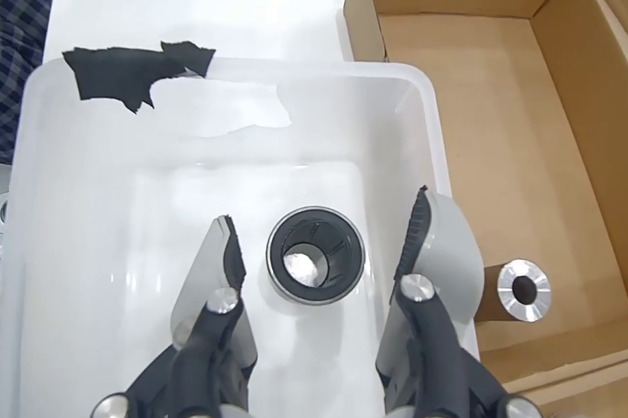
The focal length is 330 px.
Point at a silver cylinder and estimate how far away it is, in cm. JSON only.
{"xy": [515, 288], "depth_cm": 20.5}
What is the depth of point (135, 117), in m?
0.18
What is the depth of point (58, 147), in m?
0.16
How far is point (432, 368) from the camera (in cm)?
6.9
